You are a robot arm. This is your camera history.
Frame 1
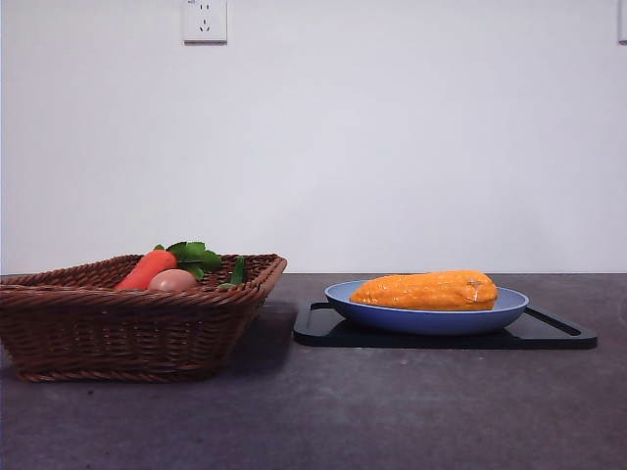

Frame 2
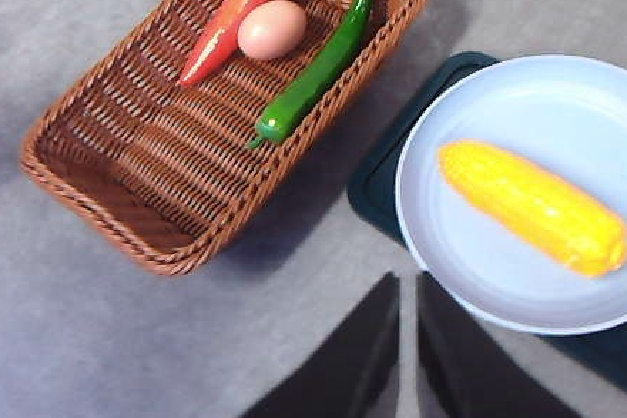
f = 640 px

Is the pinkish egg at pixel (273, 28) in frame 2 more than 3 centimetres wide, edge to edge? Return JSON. {"estimate": true}
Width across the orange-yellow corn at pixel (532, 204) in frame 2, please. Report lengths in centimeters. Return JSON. {"estimate_cm": 4.3}
